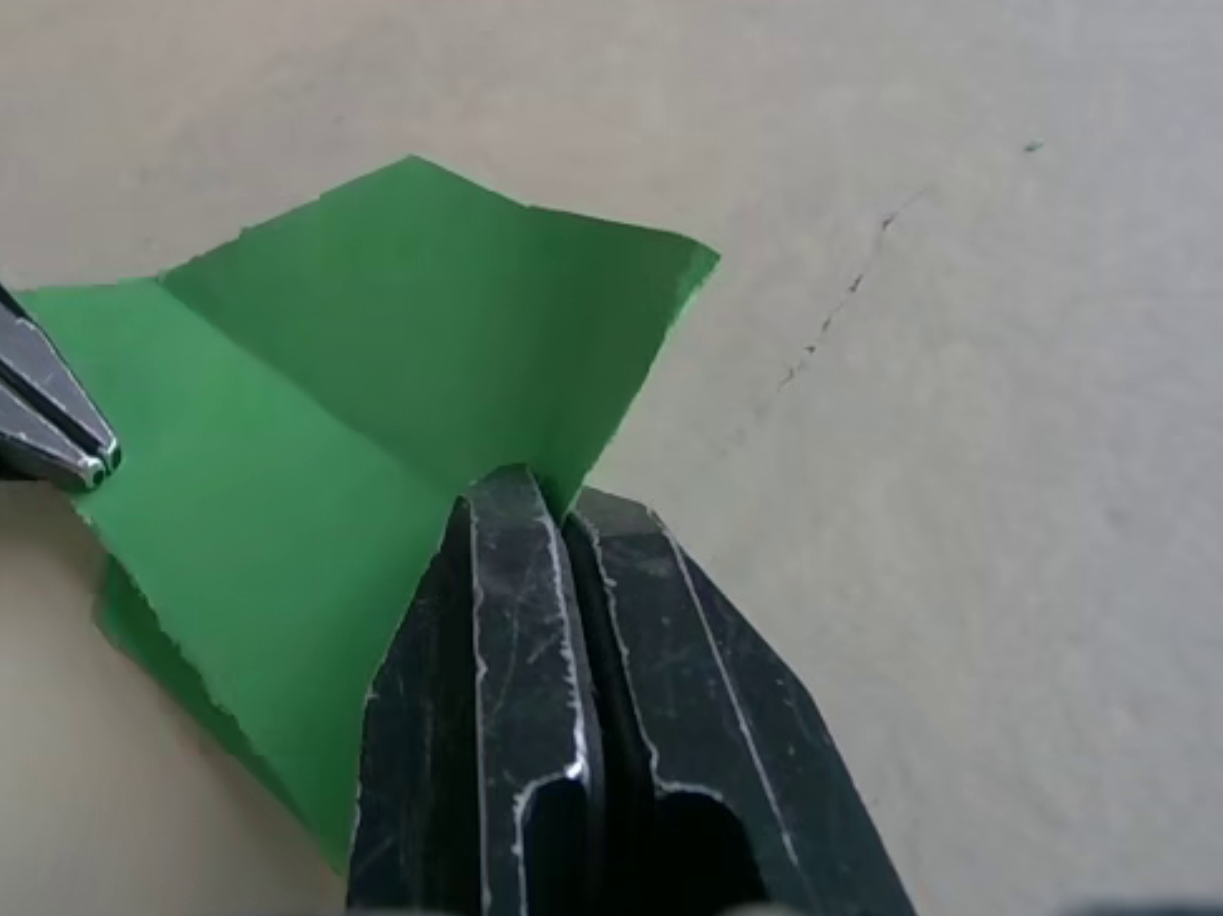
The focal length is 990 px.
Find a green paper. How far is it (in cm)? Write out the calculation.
Position in the image: (305, 386)
Edge pixels: (135, 658), (442, 170)
Apparent size = sqrt((442 - 135)^2 + (658 - 170)^2) = 577 px
True size ≈ 8.2 cm
Distance = focal length * true size / apparent size = 990 * 8.2 / 577 = 14.1 cm
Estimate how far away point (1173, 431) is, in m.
0.103
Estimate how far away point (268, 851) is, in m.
0.108
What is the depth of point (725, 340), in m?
0.129
